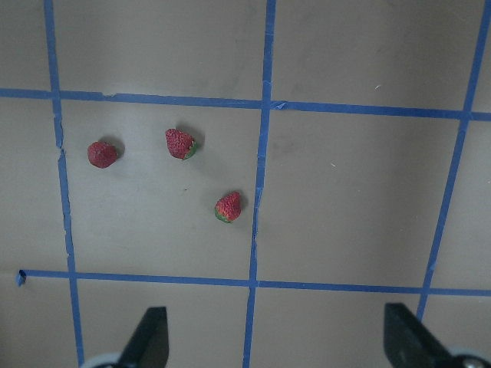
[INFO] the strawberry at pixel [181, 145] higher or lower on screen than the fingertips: Higher.
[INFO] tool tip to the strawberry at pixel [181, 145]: 0.27 m.
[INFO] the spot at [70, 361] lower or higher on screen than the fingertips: Lower.
